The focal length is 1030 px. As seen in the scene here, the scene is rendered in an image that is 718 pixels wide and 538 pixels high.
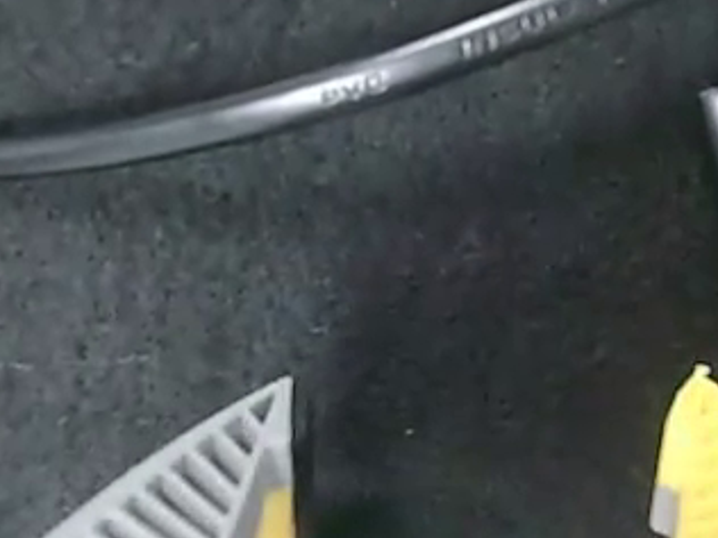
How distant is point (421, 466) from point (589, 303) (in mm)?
30

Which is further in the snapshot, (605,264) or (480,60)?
(605,264)

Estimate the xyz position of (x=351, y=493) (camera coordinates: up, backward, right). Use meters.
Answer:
(-0.029, -0.134, -0.001)

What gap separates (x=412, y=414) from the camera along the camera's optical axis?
0.132 m

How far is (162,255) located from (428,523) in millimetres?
49

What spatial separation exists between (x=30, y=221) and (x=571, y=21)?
0.231 ft

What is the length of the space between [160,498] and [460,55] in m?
0.053

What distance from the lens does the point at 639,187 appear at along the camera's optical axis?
0.126 m

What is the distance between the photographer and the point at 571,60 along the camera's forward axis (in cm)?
12.3

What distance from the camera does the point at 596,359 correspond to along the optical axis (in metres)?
0.130

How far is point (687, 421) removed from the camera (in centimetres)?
11.1

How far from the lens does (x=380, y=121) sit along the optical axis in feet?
0.408

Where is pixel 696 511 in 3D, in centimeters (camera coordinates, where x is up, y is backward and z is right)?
(-2.2, -9.6, 3.1)

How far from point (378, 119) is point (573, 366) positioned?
0.040 metres

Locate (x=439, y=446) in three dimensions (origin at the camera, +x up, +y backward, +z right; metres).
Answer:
(-0.023, -0.133, 0.010)

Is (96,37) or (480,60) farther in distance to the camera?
(96,37)

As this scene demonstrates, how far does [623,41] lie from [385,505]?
0.065 meters

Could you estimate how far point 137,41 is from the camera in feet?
0.404

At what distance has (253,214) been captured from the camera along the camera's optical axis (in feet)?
0.417

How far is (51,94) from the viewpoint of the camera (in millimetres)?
125

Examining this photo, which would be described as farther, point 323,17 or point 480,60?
point 323,17
